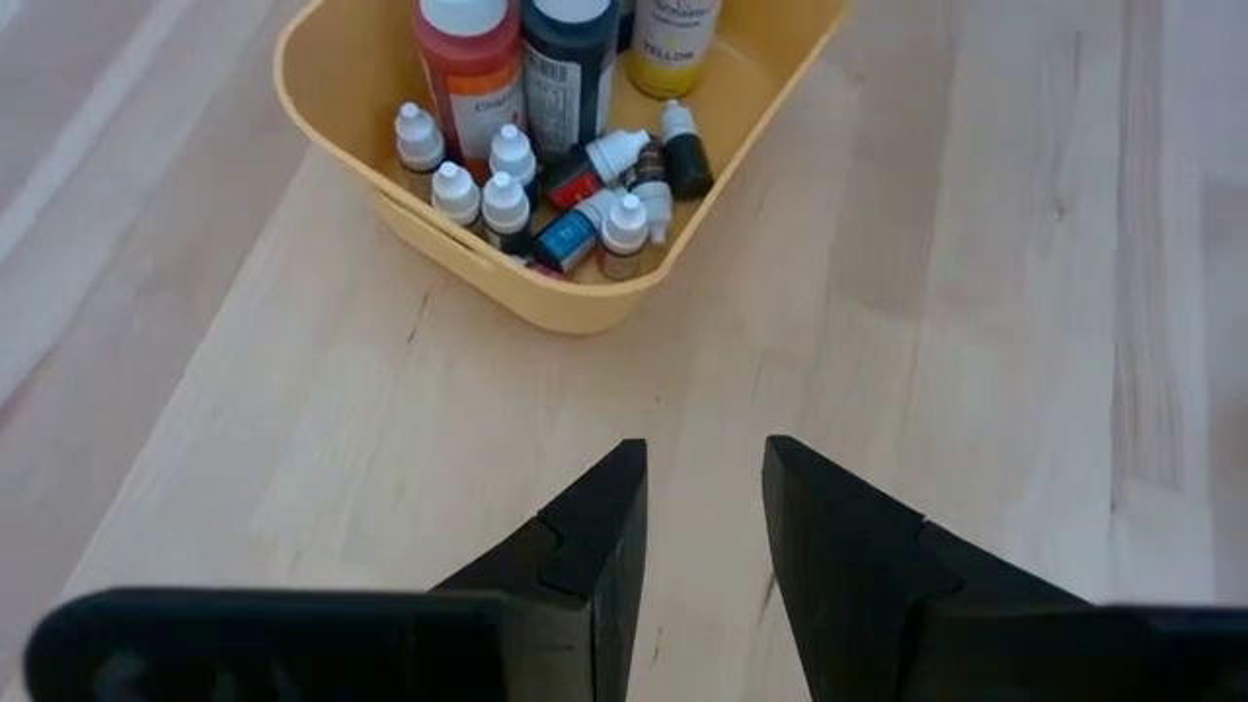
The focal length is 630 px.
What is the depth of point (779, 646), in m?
0.23
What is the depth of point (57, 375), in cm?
22.7
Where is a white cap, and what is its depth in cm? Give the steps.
Position in the image: (457, 194)
Endpoints: (434, 173), (477, 216)
Apparent size = √((477 - 434)² + (216 - 173)²) = 61 px
True size ≈ 2.2 cm
Depth = focal length × true size / apparent size = 630 × 2.2 / 61 = 22.7 cm
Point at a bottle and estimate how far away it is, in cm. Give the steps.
Position in the image: (461, 75)
Endpoints: (431, 91), (521, 86)
Apparent size = √((521 - 431)² + (91 - 86)²) = 90 px
True size ≈ 3.2 cm
Depth = focal length × true size / apparent size = 630 × 3.2 / 90 = 22.4 cm
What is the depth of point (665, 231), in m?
0.27
